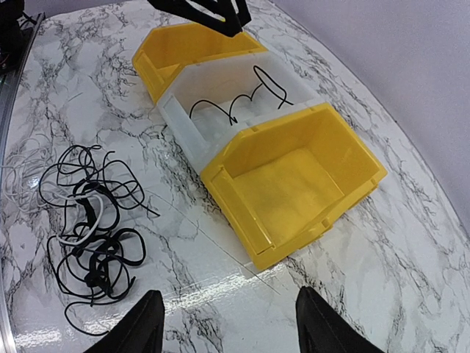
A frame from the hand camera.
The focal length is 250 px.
Gripper should close in on the translucent white bin at (216, 81). Down or up in the image?
Up

To land on the translucent white bin at (216, 81), should the yellow bin at (294, 170) move up or down on screen?
Up

Would moving right or moving left take the gripper toward the translucent white bin at (216, 81)?
Left

